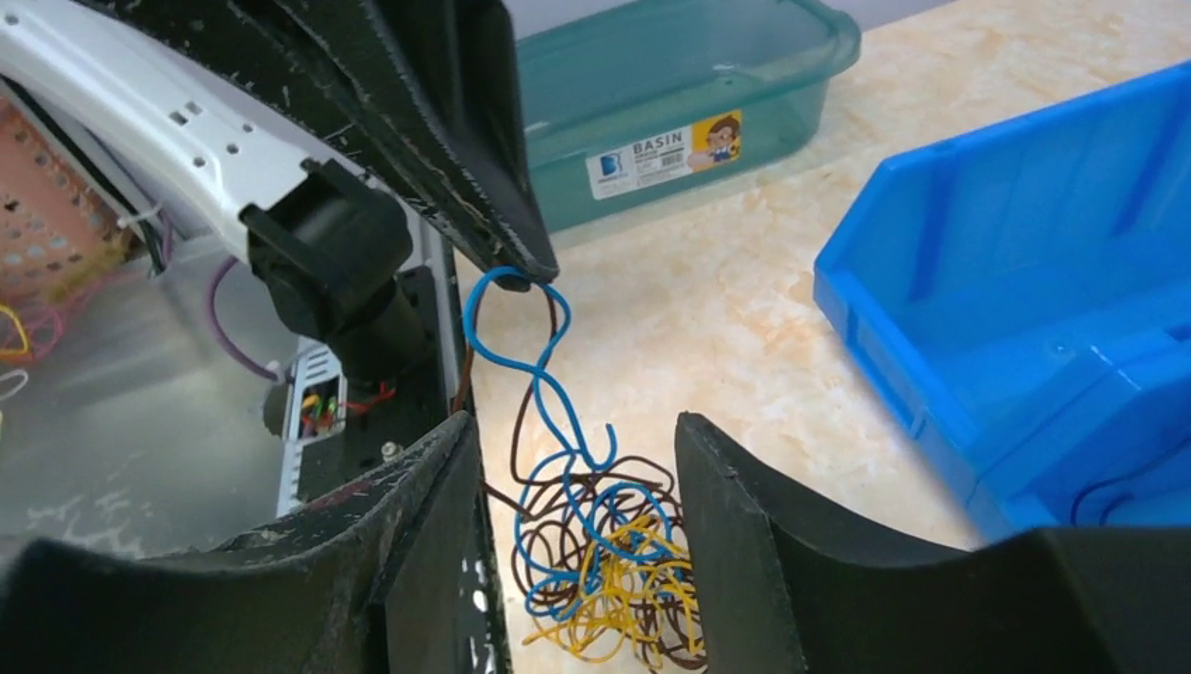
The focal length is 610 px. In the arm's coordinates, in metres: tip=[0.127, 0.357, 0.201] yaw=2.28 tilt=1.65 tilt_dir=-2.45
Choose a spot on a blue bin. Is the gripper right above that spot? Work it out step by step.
Blue bin: at (1003, 266)
Spot straight below the gripper: (664, 666)
Error right in the picture ~ 0.234 m
Error up in the picture ~ 0.209 m
Picture right, in the arm's axes = (cos(yaw), sin(yaw)) = (cos(2.28), sin(2.28)) = (-0.651, 0.759)
Picture up, in the arm's axes = (-sin(yaw), cos(yaw)) = (-0.759, -0.651)
Move = error right * picture right + error up * picture up = 0.234 * (-0.651, 0.759) + 0.209 * (-0.759, -0.651) = (-0.311, 0.042) m
New position = tip + move = (0.127, 0.357) + (-0.311, 0.042) = (-0.184, 0.399) m
Length of the move = sqrt((-0.311)**2 + 0.042**2) = 0.314 m
Lined up (within 0.02 m)? 0.314 >= 0.02, so no
